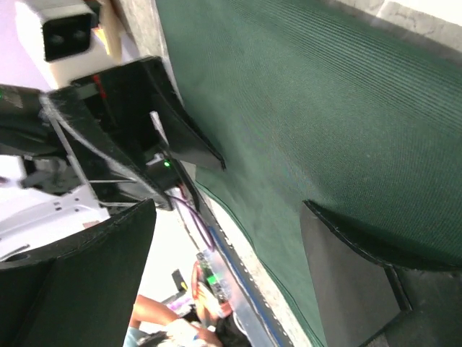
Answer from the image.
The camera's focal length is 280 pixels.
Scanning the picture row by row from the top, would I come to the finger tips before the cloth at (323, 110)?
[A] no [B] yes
[A]
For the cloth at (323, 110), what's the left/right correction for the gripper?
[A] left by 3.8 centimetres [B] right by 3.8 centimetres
[B]
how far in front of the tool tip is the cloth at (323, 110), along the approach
0.6 centimetres
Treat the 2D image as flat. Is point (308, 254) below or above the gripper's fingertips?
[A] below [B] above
[A]
